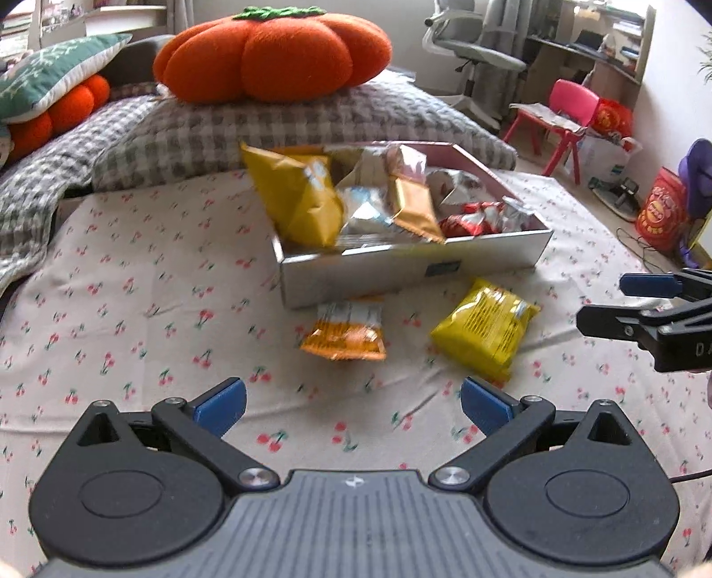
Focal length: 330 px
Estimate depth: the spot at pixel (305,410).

Depth: 0.190 metres.

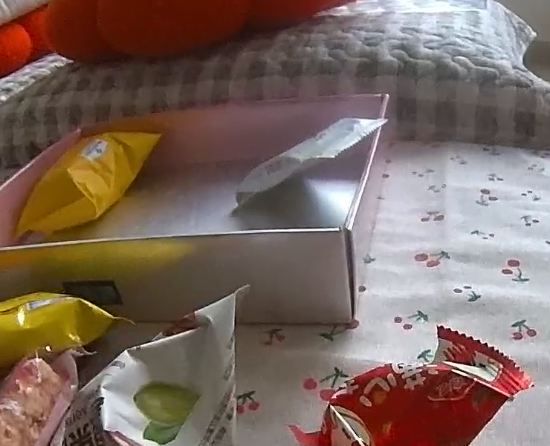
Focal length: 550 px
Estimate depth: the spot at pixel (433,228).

Depth: 0.297 metres.

